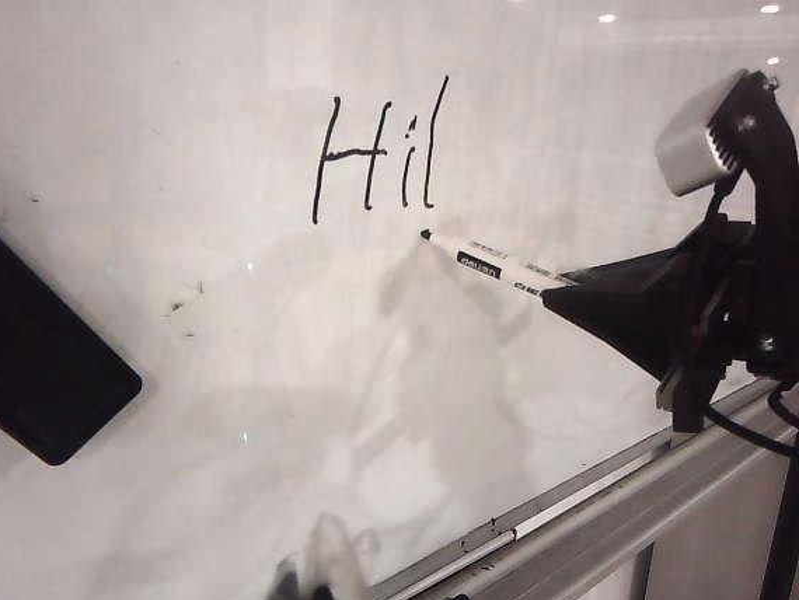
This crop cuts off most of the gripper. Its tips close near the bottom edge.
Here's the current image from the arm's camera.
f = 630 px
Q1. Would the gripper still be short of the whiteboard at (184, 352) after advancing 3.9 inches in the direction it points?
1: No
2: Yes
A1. 2: Yes

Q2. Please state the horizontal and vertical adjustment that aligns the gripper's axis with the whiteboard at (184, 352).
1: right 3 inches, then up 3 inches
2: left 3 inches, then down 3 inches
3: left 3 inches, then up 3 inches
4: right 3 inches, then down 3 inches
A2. 2: left 3 inches, then down 3 inches

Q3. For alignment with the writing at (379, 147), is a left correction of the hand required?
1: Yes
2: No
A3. 2: No

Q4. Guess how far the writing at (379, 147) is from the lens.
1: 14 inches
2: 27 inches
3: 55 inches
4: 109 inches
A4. 1: 14 inches

